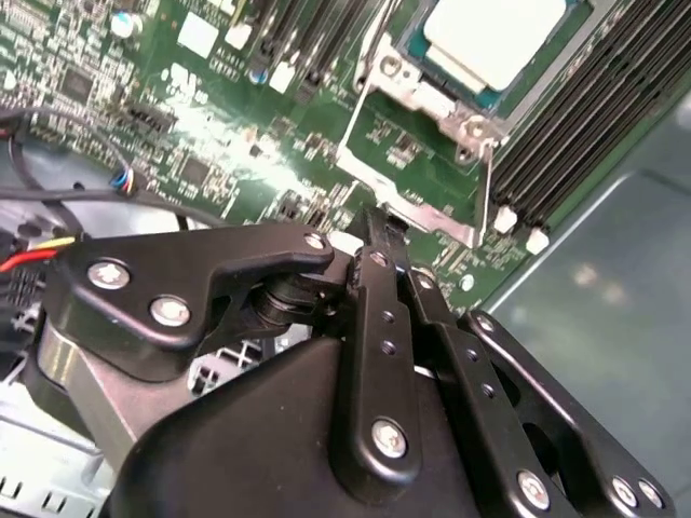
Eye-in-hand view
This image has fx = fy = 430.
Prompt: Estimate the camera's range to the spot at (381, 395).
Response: 70mm.

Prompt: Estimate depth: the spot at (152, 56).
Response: 175mm.

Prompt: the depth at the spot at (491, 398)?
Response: 83mm.

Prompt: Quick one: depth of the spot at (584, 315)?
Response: 175mm.

